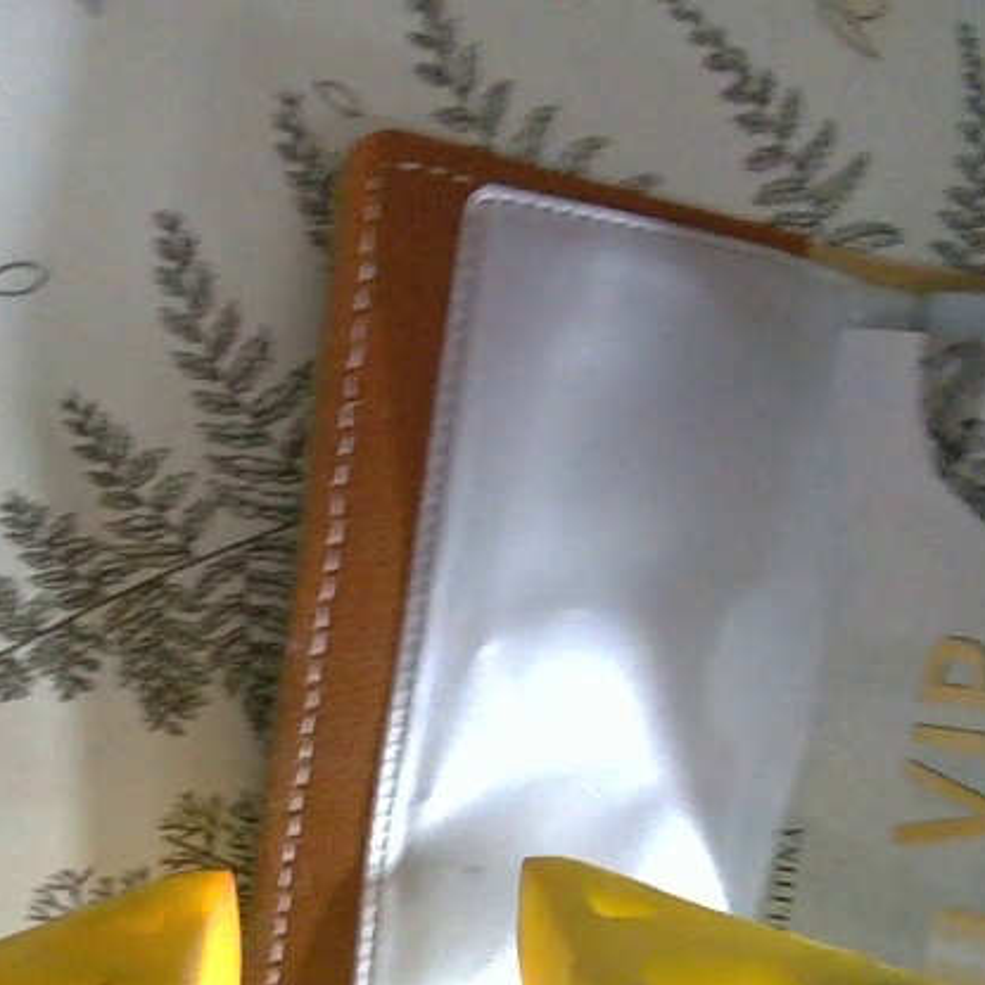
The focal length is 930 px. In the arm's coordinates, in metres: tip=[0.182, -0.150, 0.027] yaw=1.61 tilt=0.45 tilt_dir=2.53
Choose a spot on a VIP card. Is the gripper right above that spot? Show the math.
VIP card: pixel (983, 774)
Going straight down, the gripper lands at: (347, 861)
Gap right in the image ≈ 0.076 m
Gap up in the image ≈ 0.006 m
Image right, in the arm's axes = (cos(yaw), sin(yaw)) = (cos(1.61), sin(1.61)) = (-0.039, 0.999)
Image up, in the arm's axes = (-sin(yaw), cos(yaw)) = (-0.999, -0.039)
Move = gap right × image right + gap up × image up = 0.076 × (-0.039, 0.999) + 0.006 × (-0.999, -0.039) = (-0.009, 0.076) m
Target = tip + move = (0.182, -0.150) + (-0.009, 0.076) = (0.173, -0.074) m
Distance to move = √((-0.009)² + 0.076²) = 0.077 m
Lined up (within 0.02 m)? 0.077 ≥ 0.02, so no
